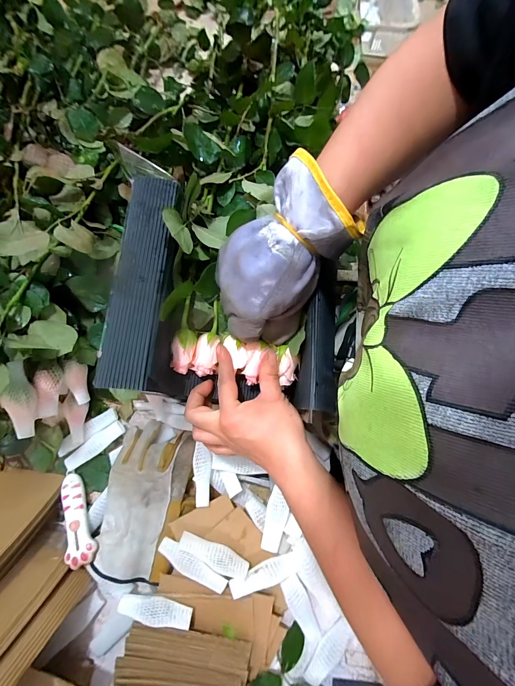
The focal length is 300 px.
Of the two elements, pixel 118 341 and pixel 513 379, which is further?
pixel 118 341

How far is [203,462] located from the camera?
39.0 cm

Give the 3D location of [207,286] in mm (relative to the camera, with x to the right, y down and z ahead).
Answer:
(-54, -62, 328)

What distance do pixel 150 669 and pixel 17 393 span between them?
1.119ft

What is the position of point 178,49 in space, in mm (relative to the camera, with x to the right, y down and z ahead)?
(-158, -587, 602)

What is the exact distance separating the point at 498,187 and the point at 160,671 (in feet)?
1.713

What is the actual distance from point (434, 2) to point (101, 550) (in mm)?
2886

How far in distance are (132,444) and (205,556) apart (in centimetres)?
16.7

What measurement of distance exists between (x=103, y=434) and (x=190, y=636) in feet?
0.859

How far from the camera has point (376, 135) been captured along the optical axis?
0.234 metres

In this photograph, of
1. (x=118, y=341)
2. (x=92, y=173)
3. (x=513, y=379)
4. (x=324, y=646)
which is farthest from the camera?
(x=92, y=173)

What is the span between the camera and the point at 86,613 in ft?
1.223

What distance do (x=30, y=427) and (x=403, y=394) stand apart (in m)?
0.396

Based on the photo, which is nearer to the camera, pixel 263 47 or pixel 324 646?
pixel 324 646

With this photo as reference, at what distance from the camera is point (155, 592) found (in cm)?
36.8

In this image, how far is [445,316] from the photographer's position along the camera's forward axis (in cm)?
13.5

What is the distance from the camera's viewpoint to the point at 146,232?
0.942 feet

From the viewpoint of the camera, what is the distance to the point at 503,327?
0.393 feet

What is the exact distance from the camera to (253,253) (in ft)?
0.837

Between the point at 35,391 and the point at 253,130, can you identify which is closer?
the point at 35,391

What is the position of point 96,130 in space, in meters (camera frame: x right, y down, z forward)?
(-0.249, -0.328, 0.465)

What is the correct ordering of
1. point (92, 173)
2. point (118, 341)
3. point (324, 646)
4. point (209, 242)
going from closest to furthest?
point (118, 341), point (209, 242), point (324, 646), point (92, 173)

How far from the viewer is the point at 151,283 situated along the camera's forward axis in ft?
0.904
